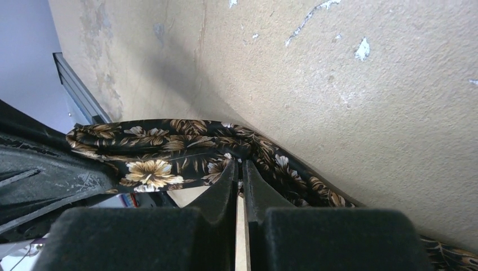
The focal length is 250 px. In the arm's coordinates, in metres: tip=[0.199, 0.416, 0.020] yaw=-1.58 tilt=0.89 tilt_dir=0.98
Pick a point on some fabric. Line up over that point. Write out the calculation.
Fabric: at (169, 148)
Where the gripper would land: (251, 159)
Gap right in the image: about -0.022 m
Gap up in the image: about 0.016 m
Image right, in the arm's axes = (cos(yaw), sin(yaw)) = (cos(-1.58), sin(-1.58)) = (-0.009, -1.000)
Image up, in the arm's axes = (-sin(yaw), cos(yaw)) = (1.000, -0.009)
Move = gap right * image right + gap up * image up = -0.022 * (-0.009, -1.000) + 0.016 * (1.000, -0.009) = (0.016, 0.022) m
New position = tip + move = (0.199, 0.416) + (0.016, 0.022) = (0.215, 0.438) m
Distance to move = sqrt(0.016^2 + 0.022^2) = 0.027 m
Lined up before the move (within 0.02 m)? 0.027 >= 0.02, so no
